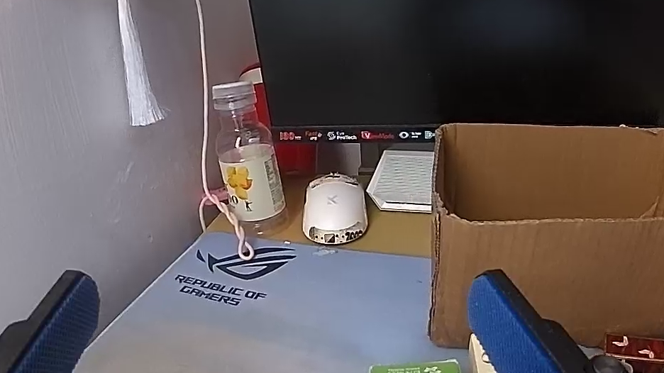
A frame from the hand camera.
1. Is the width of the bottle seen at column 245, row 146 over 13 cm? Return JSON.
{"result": false}
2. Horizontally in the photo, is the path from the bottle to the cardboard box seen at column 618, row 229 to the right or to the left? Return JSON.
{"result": "right"}
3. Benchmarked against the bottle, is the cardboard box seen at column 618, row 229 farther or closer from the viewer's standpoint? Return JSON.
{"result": "closer"}
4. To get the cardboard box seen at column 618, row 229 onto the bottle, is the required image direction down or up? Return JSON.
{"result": "up"}
